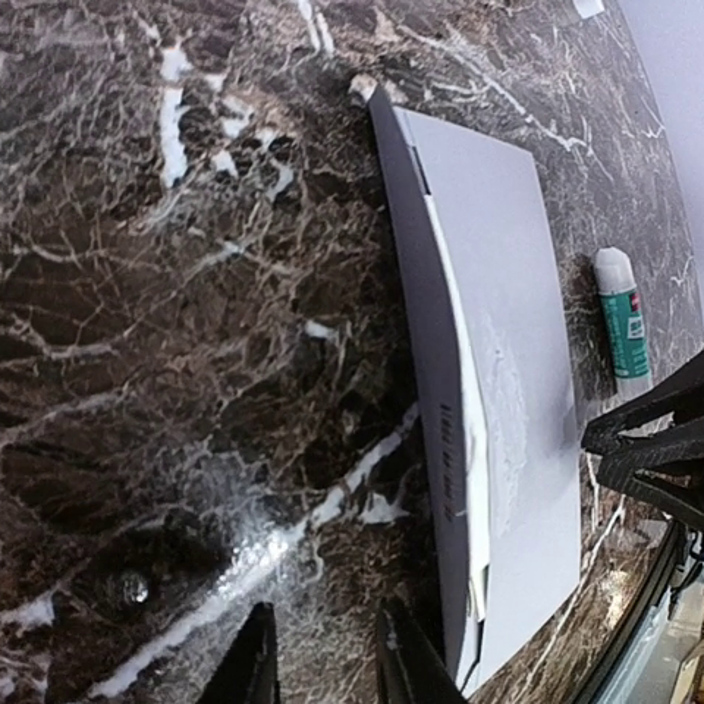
**Question:** Work out how much the end effector should move sideways and vertically to point at the glue stick at pixel (618,292). Answer in meters. Digits only. Count right and up as positive.
**Answer:** 0.162, 0.020

**Question:** Range to the glue stick at pixel (618,292)? Answer in meters. Digits only.
**Answer:** 0.242

